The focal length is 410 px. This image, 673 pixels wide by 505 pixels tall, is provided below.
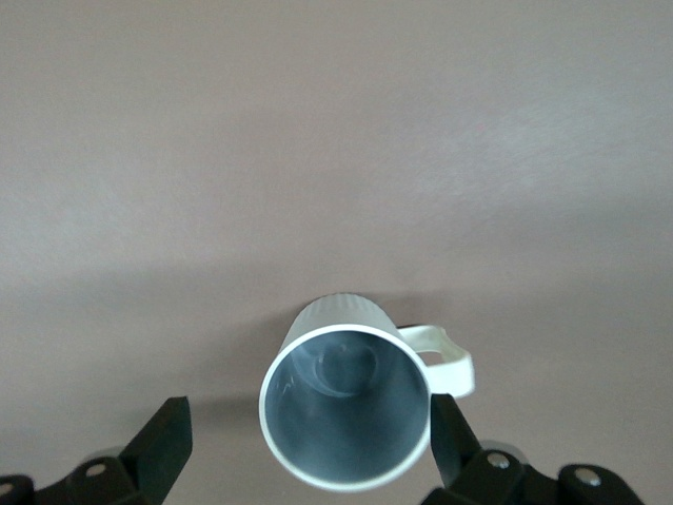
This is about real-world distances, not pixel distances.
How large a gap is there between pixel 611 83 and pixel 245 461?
1.173ft

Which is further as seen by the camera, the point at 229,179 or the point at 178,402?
the point at 229,179

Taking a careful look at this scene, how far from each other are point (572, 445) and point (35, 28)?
458 mm

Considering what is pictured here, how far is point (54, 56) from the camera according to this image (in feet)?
0.854

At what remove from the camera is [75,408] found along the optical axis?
11.08 inches

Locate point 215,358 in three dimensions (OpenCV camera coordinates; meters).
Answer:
(-0.083, 0.073, 0.279)

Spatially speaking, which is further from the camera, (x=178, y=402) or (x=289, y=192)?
(x=289, y=192)

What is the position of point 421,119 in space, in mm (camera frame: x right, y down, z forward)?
(56, -87, 267)

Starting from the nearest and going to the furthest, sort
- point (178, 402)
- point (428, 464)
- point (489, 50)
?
1. point (178, 402)
2. point (489, 50)
3. point (428, 464)

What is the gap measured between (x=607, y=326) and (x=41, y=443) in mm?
404

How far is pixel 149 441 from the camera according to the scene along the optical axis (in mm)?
118

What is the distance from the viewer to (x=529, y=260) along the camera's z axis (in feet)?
0.907

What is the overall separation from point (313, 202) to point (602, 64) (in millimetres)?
211

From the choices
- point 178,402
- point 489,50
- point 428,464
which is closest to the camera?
point 178,402

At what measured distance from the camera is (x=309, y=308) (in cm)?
26.2

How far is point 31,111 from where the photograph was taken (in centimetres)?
26.3

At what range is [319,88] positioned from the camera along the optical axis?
10.41 inches

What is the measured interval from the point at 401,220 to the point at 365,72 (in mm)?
99

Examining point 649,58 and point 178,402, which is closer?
point 178,402

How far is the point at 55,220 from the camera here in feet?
0.886

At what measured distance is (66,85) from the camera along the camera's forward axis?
262mm

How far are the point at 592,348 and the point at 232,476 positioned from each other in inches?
10.62

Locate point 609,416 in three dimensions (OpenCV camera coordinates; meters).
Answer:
(0.195, 0.118, 0.287)
